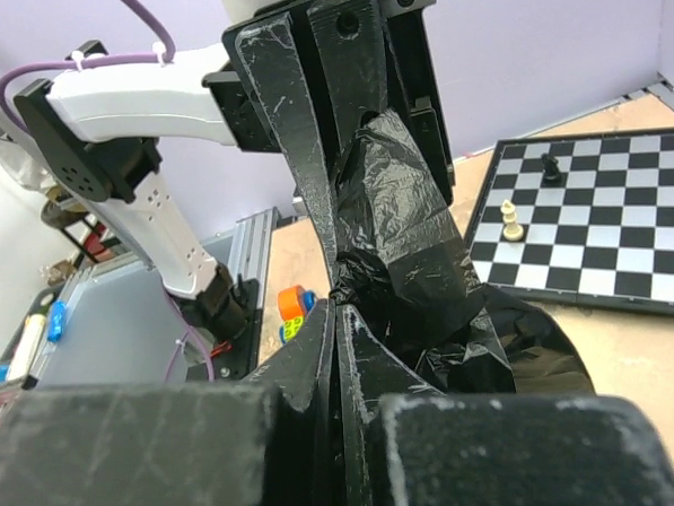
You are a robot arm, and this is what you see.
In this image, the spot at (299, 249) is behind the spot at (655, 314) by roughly 349 millimeters.
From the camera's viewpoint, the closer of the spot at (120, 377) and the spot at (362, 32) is the spot at (362, 32).
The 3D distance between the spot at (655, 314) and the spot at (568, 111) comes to 466 millimeters.
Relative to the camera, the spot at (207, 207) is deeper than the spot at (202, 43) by 237 millimeters.
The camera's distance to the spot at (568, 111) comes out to 797 millimeters.
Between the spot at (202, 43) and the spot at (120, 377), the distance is 584 millimeters.
